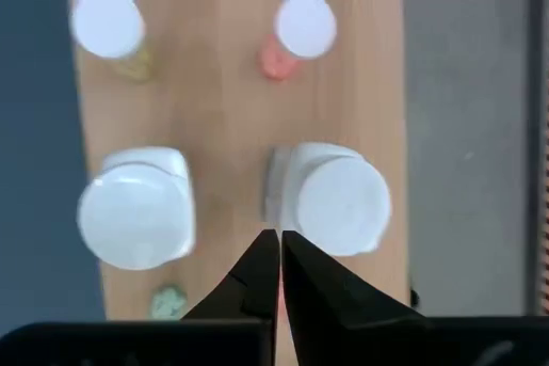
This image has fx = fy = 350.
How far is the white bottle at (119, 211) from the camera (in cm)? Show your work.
True size ~ 4.1 cm
Edges: (76, 217), (193, 202)
Apparent size = sqrt((193 - 76)**2 + (217 - 202)**2) = 118 px
Distance from the camera = focal length * true size / apparent size = 350 * 4.1 / 118 = 12.2 cm
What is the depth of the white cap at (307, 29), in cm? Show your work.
True size ~ 2.6 cm
Edges: (275, 29), (336, 29)
Apparent size = 336 - 275 = 61 px
Distance from the camera = focal length * true size / apparent size = 350 * 2.6 / 61 = 14.9 cm
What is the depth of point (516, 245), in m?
1.415
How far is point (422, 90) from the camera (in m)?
1.297
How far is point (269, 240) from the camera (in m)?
0.095
